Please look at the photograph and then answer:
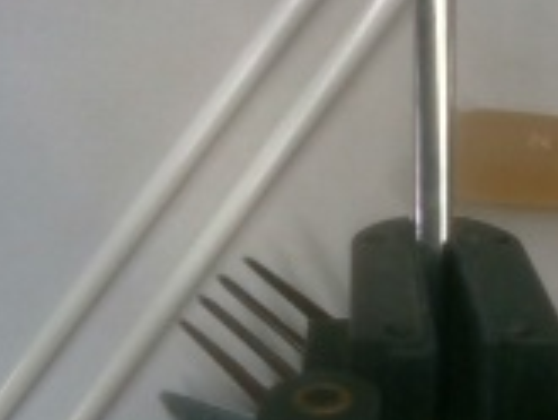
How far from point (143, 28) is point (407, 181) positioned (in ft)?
0.239

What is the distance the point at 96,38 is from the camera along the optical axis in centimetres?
18.0

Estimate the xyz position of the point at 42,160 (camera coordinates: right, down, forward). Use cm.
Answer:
(-5.3, -1.1, 17.3)

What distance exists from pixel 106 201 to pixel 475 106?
8.3 centimetres

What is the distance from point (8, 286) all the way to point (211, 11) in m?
0.076

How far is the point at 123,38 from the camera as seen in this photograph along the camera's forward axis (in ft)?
0.585

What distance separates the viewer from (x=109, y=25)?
0.180 metres

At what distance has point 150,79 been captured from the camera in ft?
0.570

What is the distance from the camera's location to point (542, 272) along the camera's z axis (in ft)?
0.469

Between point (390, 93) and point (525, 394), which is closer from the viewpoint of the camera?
point (525, 394)

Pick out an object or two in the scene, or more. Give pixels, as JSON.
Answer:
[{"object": "metal chopstick", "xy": [431, 22]}]

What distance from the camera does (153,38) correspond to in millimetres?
177

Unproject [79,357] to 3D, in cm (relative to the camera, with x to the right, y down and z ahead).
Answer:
(-4.1, 3.1, 15.8)

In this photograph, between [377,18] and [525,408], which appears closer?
[525,408]

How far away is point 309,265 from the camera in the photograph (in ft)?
0.504

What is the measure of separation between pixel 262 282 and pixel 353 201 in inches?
1.01

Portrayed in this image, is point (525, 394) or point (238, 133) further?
point (238, 133)

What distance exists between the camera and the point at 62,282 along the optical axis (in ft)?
0.537
